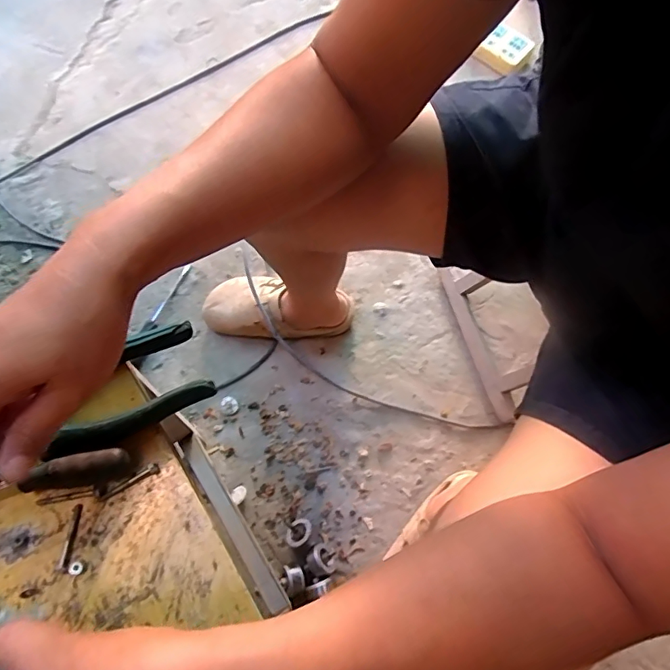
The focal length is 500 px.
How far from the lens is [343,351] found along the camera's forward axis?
2.726 feet

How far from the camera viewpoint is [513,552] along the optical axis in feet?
0.809

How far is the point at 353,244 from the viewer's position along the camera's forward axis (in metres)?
0.464

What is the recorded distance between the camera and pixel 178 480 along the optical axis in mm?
351

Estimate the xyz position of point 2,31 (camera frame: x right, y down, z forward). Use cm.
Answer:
(-72.7, -66.5, 108.8)

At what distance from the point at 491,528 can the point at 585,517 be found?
4.8 centimetres

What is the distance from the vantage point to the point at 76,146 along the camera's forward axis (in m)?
0.943

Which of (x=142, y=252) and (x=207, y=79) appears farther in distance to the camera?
(x=207, y=79)

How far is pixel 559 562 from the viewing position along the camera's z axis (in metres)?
0.241

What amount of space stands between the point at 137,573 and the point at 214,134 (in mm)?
283

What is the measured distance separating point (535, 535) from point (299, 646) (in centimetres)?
12.8

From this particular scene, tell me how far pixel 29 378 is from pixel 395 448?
23.75 inches

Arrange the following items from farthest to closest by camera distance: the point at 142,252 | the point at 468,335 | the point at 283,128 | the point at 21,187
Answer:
the point at 21,187 → the point at 468,335 → the point at 283,128 → the point at 142,252

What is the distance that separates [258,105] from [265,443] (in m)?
0.571

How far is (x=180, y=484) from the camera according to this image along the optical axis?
0.349 metres

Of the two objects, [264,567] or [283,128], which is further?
[264,567]

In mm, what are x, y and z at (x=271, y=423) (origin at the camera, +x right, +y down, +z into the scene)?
(-101, 141, 794)

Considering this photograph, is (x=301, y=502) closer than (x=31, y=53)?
Yes

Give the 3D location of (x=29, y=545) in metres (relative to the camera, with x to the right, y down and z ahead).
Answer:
(-0.202, 0.139, 0.329)

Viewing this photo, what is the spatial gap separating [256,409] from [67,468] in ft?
1.579

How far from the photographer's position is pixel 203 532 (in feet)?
1.105

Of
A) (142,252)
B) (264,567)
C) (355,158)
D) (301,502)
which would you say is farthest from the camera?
(301,502)

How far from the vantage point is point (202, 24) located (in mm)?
1047
